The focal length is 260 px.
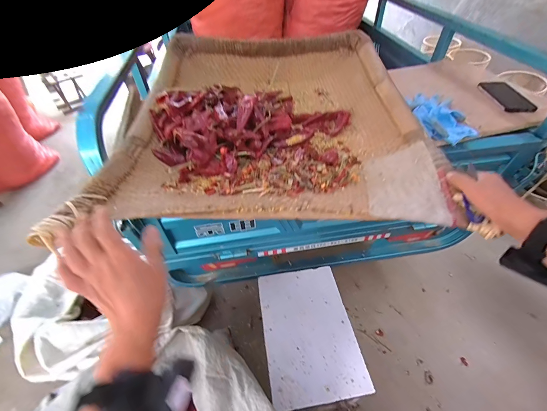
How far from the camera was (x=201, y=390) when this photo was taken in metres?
0.53

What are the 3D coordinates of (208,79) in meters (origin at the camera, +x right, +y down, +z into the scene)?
(-0.197, -0.380, 0.798)

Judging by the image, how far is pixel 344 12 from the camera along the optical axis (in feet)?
4.19

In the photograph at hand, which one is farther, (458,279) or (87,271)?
(458,279)

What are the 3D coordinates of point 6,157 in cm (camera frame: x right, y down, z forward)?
(-174.9, -31.2, 173.2)

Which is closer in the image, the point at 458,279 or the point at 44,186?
the point at 458,279

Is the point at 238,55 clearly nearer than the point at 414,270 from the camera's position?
Yes

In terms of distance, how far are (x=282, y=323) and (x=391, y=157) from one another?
0.55 metres

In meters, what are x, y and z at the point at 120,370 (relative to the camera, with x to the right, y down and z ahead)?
(-0.142, 0.153, 0.246)

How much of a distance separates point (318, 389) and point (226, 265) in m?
0.46

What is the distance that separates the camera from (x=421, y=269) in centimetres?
136.8

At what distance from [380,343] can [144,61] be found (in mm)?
2485

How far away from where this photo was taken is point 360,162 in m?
0.57

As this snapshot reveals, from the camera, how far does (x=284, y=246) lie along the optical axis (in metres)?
0.84

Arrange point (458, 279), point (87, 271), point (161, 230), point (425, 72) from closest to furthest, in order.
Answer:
point (87, 271) < point (161, 230) < point (425, 72) < point (458, 279)

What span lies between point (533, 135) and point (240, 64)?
813 mm

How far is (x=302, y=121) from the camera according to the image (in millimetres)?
676

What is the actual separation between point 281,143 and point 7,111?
2.11m

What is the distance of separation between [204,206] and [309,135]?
28.9 centimetres

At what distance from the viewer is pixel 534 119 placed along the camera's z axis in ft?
2.41

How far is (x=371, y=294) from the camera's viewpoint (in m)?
1.29

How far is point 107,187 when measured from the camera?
17.41 inches

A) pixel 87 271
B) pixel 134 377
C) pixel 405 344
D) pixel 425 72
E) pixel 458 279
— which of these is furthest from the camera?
pixel 458 279
